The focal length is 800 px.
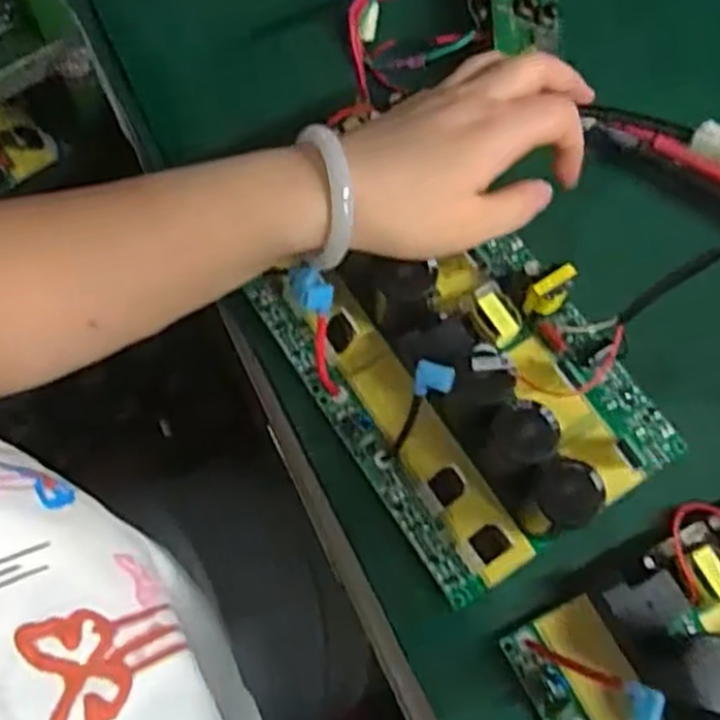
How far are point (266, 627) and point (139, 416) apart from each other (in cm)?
50.3

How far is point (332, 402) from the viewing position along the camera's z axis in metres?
0.404

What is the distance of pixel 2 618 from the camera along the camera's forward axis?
0.833 ft

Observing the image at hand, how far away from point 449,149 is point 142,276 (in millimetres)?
145

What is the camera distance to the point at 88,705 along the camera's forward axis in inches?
10.18

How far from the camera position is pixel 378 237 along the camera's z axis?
34.6cm

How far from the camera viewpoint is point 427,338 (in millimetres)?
395

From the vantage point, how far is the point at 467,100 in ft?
1.156

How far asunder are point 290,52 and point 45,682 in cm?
37.7

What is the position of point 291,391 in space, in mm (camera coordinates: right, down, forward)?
(-37, 16, 424)

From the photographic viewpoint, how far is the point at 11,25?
435mm

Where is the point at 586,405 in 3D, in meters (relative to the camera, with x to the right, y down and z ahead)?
(0.112, 0.022, 0.404)

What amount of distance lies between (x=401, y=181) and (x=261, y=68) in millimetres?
200

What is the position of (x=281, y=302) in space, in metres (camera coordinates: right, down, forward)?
(-0.042, -0.031, 0.419)

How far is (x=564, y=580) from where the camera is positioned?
0.380 metres

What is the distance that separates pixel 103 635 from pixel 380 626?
0.180m

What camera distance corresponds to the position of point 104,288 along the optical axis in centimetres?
35.7
